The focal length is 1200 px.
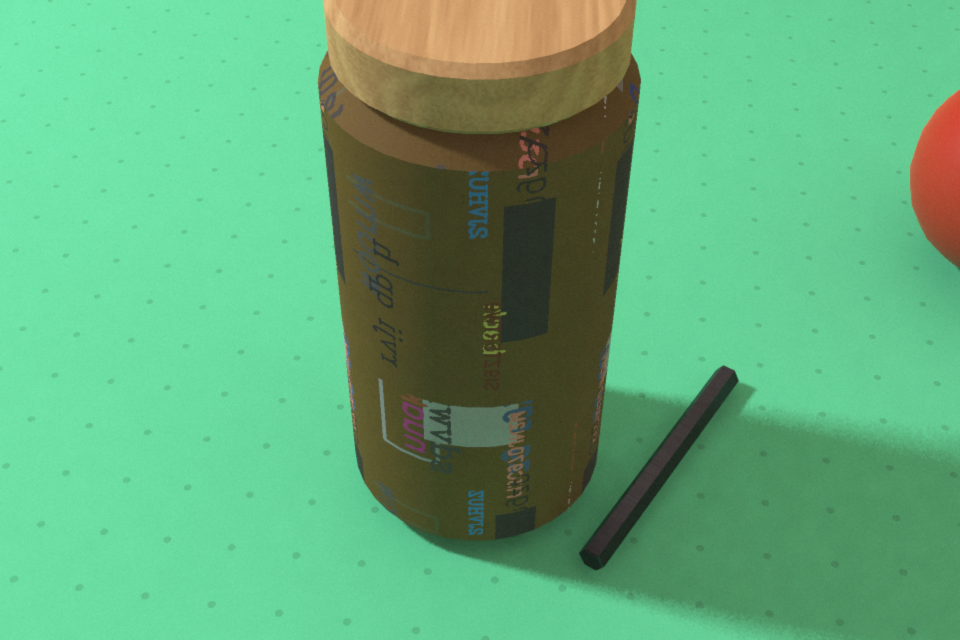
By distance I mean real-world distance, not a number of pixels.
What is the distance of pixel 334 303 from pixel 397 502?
90 mm

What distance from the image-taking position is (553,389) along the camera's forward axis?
0.269 meters

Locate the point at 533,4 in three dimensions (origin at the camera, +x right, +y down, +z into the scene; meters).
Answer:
(0.010, -0.059, 0.224)

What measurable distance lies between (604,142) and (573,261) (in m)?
0.027

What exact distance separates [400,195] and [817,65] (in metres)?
0.291

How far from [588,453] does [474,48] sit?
12.4cm

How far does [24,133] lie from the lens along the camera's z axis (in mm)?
433

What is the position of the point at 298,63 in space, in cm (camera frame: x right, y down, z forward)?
(-7.0, -10.0, 46.7)

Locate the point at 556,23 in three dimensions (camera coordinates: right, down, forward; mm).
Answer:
(14, -54, 219)

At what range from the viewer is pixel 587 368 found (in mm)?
274

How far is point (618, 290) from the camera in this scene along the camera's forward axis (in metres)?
0.376

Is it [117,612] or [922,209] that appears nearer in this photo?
[117,612]

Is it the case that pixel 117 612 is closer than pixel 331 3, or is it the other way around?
pixel 331 3

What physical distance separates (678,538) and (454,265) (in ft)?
0.370

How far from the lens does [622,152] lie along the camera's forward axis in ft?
0.780

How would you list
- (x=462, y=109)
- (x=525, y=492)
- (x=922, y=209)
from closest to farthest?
(x=462, y=109), (x=525, y=492), (x=922, y=209)

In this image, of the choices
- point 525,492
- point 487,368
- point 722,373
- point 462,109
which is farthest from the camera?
point 722,373

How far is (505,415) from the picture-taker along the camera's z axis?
269 millimetres

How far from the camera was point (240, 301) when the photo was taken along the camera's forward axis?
0.371 m

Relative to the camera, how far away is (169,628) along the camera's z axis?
0.948 feet

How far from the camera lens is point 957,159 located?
13.73 inches

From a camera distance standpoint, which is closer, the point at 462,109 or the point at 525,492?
the point at 462,109

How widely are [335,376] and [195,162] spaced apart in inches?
4.61
